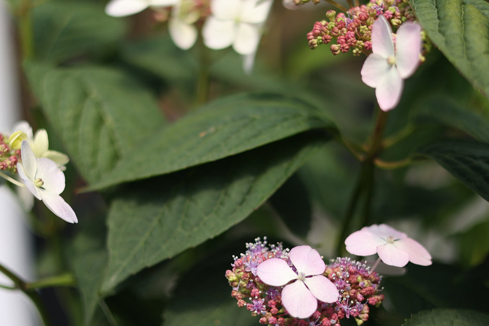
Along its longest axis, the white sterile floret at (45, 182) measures 33 mm.
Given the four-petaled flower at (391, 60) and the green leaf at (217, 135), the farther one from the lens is the green leaf.
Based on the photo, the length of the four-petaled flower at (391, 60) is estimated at 29 mm.
